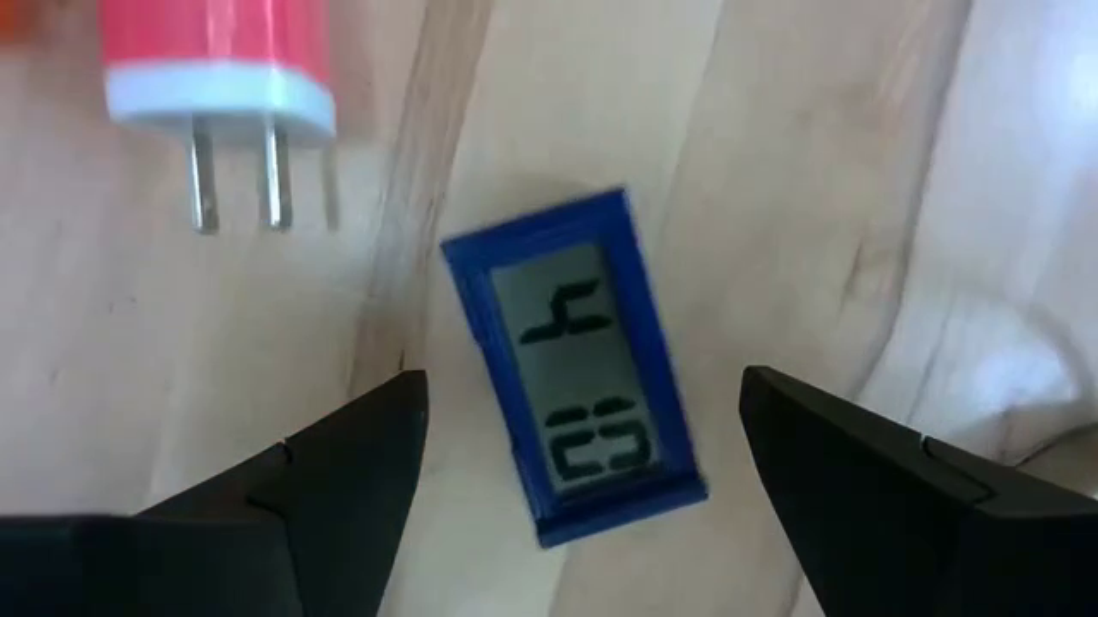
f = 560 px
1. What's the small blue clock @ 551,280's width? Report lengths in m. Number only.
0.036
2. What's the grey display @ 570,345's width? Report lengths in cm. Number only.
2.2
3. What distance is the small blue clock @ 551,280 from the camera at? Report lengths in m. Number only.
0.112
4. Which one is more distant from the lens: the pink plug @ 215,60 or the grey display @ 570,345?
grey display
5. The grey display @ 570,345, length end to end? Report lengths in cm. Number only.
4.8
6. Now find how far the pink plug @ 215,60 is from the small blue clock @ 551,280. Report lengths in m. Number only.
0.067
